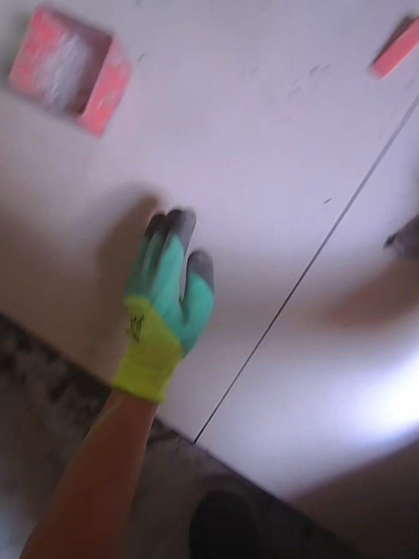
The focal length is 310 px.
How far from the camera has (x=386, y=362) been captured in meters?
0.394

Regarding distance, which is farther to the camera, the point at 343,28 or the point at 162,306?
the point at 343,28

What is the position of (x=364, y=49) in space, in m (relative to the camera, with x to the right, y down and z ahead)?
(0.174, -0.258, 0.343)

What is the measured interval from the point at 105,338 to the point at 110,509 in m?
0.189

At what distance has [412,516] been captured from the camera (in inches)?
13.43

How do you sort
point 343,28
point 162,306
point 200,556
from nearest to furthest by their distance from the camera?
point 162,306 < point 343,28 < point 200,556

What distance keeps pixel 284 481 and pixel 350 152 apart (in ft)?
1.345

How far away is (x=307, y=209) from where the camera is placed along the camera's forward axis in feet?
1.206

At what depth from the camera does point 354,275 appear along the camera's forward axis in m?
0.379

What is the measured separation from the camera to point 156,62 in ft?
1.209

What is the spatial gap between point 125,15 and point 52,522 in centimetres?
54.2

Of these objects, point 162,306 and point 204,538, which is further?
point 204,538

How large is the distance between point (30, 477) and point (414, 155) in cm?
67.3

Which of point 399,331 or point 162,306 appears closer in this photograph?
point 162,306

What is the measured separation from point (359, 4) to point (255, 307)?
36.2 centimetres

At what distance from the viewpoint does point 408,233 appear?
1.155ft

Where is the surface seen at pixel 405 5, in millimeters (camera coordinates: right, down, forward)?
(212, -297, 330)

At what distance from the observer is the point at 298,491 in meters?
0.397

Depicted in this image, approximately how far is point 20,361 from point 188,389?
10.43 inches

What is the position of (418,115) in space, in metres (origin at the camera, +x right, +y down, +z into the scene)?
(0.232, -0.182, 0.343)

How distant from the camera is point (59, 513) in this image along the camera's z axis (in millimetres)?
270

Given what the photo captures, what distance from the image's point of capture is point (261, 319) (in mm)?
398

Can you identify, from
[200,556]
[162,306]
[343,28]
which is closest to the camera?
[162,306]
